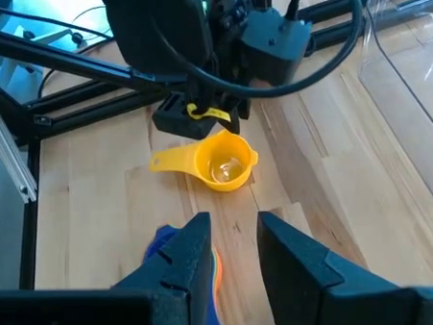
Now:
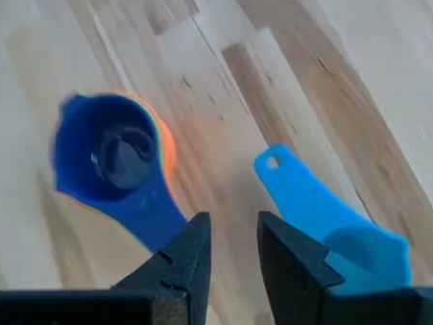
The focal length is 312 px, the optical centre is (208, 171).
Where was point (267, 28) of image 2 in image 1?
[298, 202]
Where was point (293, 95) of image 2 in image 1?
hidden
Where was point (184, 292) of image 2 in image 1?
on the gripper
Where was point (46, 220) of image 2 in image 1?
hidden
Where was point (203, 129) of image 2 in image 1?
[243, 263]
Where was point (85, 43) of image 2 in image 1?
[176, 187]
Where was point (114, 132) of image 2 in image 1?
hidden
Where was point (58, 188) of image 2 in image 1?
hidden
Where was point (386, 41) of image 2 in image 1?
[380, 230]
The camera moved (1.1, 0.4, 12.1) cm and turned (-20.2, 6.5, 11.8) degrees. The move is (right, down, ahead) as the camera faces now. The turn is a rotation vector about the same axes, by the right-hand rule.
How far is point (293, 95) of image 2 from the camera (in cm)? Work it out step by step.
Same point in image 1: hidden, so can't triangulate
Depth by eye ≈ 25.0 cm
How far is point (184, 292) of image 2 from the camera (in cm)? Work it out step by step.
Same point in image 1: it moves with the camera, so can't triangulate
Depth by eye ≈ 5.5 cm
